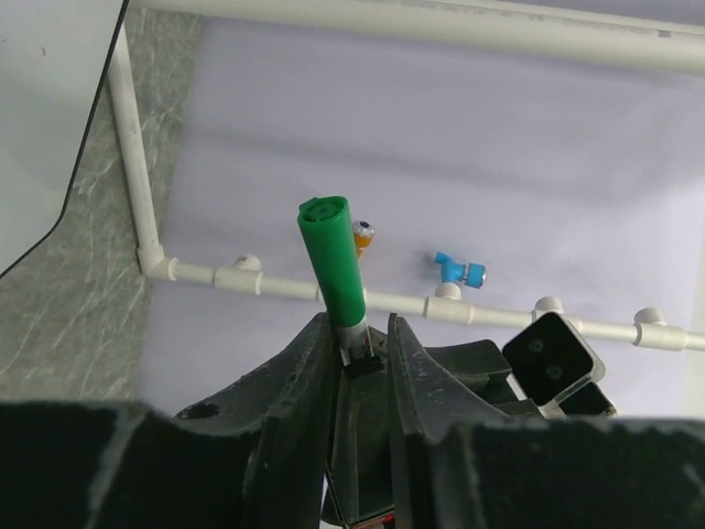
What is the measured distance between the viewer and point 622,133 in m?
0.770

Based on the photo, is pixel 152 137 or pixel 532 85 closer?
pixel 152 137

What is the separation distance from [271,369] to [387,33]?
29.8 centimetres

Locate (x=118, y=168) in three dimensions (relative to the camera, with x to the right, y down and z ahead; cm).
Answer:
(-29.7, -12.3, 62.3)

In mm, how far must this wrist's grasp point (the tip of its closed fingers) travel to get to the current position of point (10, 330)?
483

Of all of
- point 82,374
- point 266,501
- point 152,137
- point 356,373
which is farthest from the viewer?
point 152,137

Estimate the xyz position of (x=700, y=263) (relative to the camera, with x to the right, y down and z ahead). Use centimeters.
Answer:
(59.4, -0.1, 77.0)

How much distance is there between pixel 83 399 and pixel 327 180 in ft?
1.534

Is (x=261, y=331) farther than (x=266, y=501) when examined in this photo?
Yes

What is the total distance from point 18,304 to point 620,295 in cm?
83.7

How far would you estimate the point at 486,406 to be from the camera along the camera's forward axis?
82 millimetres

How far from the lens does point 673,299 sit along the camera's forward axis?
772 millimetres

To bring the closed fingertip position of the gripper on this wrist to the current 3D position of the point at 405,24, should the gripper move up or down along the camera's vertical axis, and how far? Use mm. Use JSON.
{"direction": "up", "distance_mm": 182}

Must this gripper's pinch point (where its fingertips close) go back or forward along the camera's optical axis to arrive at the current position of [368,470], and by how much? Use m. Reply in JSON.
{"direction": "forward", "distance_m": 0.034}

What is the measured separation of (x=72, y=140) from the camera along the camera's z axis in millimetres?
393

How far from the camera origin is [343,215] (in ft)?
0.352

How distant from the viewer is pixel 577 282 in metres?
0.776

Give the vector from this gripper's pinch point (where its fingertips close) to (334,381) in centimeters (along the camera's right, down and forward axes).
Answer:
(-0.8, 1.4, -1.6)

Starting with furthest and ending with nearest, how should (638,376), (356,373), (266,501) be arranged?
1. (638,376)
2. (356,373)
3. (266,501)

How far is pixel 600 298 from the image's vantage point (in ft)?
2.543

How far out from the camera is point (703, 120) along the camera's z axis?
0.760 meters

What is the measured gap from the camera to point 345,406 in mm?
151

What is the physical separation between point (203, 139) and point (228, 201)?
116mm

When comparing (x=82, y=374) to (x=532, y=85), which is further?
(x=532, y=85)

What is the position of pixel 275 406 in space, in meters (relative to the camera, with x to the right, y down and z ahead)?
(-0.012, 0.023, 0.079)

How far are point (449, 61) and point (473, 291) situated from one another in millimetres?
391

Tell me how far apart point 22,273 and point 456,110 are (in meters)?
0.645
